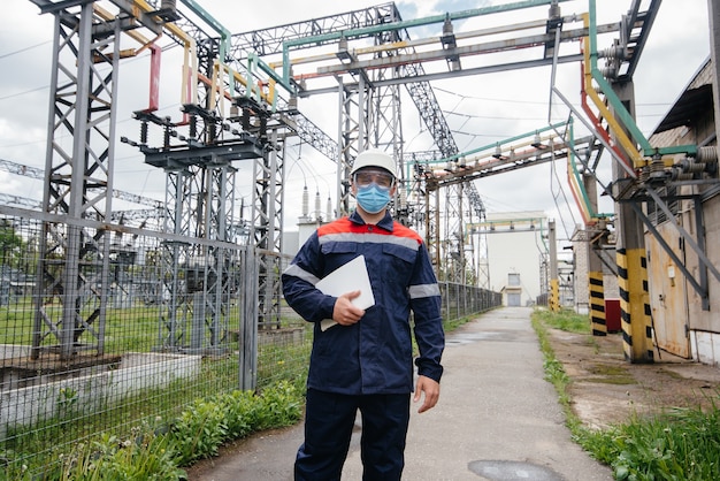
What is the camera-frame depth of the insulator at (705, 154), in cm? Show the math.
Edges: (696, 154), (717, 155)
Real size across the line of sight: about 29.1 cm
Apparent size = sqrt((717 - 696)^2 + (155 - 154)^2) = 21 px
Focal length: about 480 px
Depth = focal length * real size / apparent size = 480 * 29.1 / 21 = 665.1 cm
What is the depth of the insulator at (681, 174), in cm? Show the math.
Edges: (672, 173), (694, 173)
Real size across the line of sight: about 29.8 cm
Apparent size = 694 - 672 = 22 px
Depth = focal length * real size / apparent size = 480 * 29.8 / 22 = 650.2 cm
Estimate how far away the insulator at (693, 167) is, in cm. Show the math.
Edges: (681, 166), (705, 167)
Real size across the line of sight: about 33.6 cm
Apparent size = sqrt((705 - 681)^2 + (167 - 166)^2) = 24 px
Depth = focal length * real size / apparent size = 480 * 33.6 / 24 = 672.0 cm
